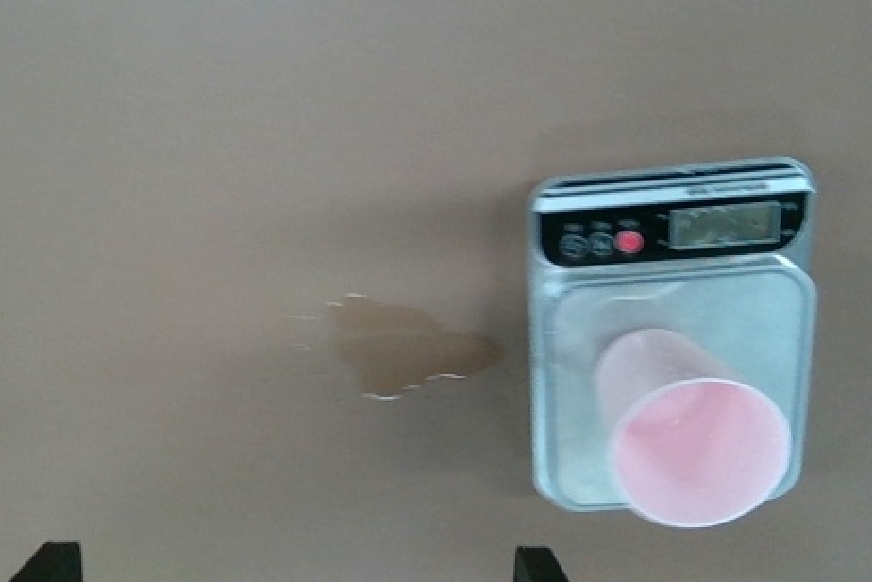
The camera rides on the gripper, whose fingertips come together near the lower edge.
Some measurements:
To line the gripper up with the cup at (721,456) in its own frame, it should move 19.2 centimetres right and 3.7 centimetres down.
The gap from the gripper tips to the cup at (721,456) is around 27.0 centimetres.
